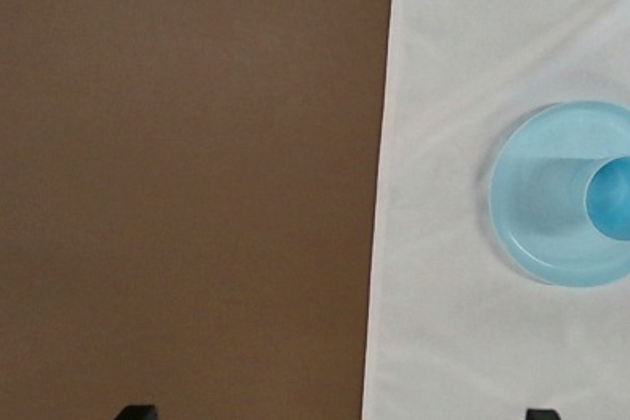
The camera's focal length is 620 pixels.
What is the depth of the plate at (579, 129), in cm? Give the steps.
Real size ≈ 18.3 cm
Opposite edges: (584, 101), (584, 286)
Size in the image = 286 - 101 = 185 px
Depth = focal length × real size / size in the image = 620 × 18.3 / 185 = 61.3 cm
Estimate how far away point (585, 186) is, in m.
0.593
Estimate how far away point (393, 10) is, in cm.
60.1
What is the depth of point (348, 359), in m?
0.658
